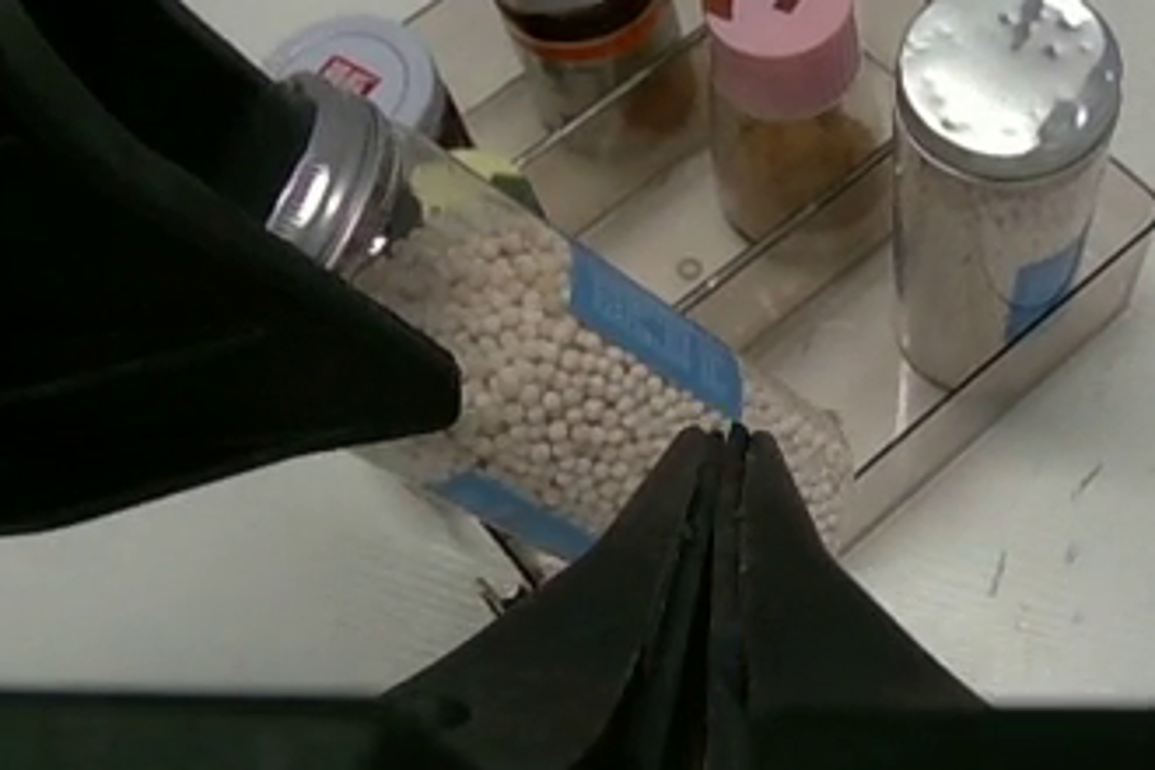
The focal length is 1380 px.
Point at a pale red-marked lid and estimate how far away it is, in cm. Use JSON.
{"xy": [778, 1], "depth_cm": 41.6}
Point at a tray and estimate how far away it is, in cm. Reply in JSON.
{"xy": [796, 299], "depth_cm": 48.2}
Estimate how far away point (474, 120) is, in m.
0.54
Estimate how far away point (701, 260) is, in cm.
50.3
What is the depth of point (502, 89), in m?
0.55
